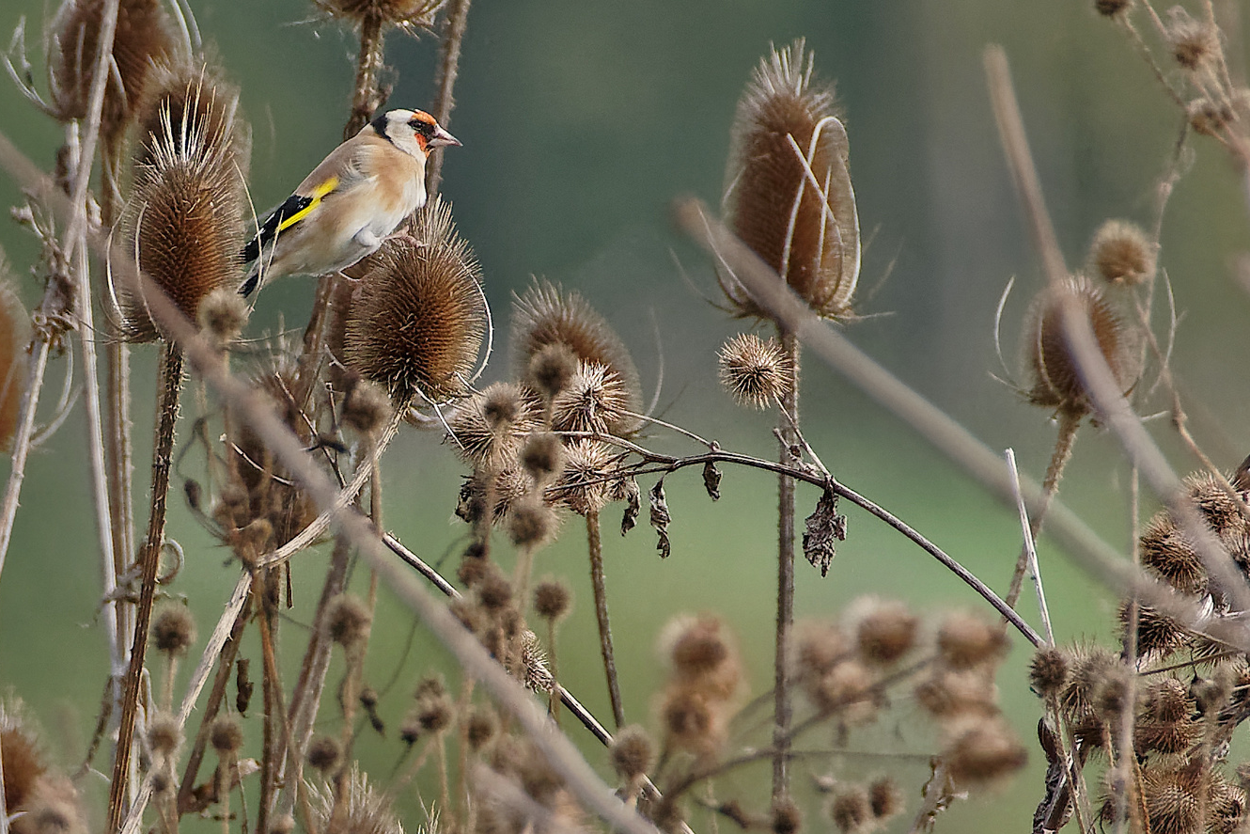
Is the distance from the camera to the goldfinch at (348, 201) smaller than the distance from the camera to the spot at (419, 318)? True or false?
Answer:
False
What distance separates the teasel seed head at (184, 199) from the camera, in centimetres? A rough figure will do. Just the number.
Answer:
55
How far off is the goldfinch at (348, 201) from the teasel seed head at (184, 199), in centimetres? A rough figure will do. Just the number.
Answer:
16
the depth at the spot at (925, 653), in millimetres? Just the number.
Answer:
431
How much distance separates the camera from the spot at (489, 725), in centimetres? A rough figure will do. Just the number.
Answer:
47
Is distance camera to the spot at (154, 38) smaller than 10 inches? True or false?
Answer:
False
